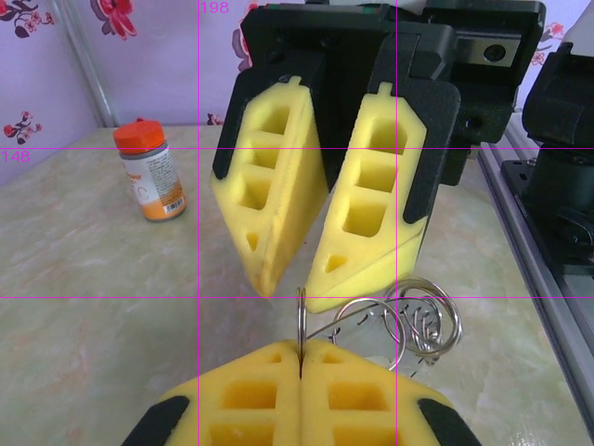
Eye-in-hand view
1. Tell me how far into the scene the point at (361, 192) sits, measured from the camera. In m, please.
0.100
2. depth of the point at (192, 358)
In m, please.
0.278
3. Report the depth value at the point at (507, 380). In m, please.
0.239
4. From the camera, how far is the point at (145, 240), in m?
0.411
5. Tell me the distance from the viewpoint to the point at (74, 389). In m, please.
0.265
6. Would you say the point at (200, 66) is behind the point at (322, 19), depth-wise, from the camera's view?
Yes.
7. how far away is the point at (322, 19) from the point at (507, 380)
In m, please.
0.247
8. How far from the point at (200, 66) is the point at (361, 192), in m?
0.697
